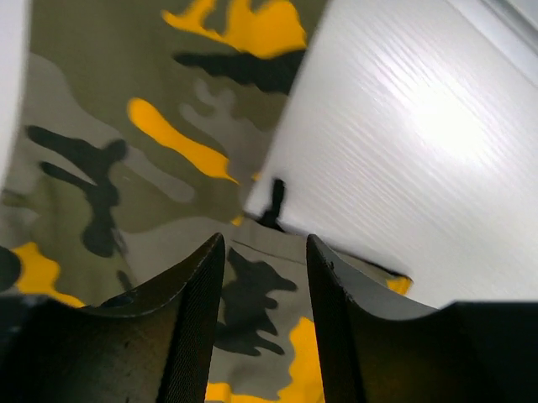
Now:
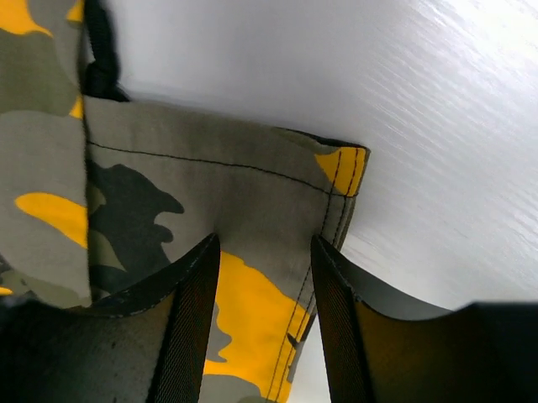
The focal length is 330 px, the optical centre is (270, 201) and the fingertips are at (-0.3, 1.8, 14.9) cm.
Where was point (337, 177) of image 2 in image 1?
[394, 289]
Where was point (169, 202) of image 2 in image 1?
[287, 285]
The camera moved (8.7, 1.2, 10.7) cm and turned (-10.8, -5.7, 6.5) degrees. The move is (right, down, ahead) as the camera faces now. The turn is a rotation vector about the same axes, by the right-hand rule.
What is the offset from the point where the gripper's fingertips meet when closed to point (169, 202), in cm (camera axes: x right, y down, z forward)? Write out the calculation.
In image 1: (287, 285)
Lens distortion: small
Without the rotation = (287, 285) rotated by (10.8, 5.7, -6.5) degrees = (325, 217)
Shift in x = 325 − 169 = 156 px
Pixels from centre = 325 − 270 = 55 px
Depth = (focal length × move right − pixels from centre × move ahead) ÷ shift = (330 × 8.7 − 55 × 10.7) ÷ 156 = (2871 − 588.5) ÷ 156 = 2282.5 ÷ 156 = 14.6 cm
Right of the camera = (x − centre x) × depth ÷ focal length = (169 − 270) × 14.6 ÷ 330 = -4.5 cm
Down from the camera = (y − centre y) × depth ÷ focal length = (202 − 201) × 14.6 ÷ 330 = 0.0 cm
From the fingertips = (right, down, depth) − fingertips = (-4.5, 0.0, 14.6) − (-0.3, 1.8, 14.9) = (-4.2, -1.8, -0.3) cm
Between the fingers? maybe
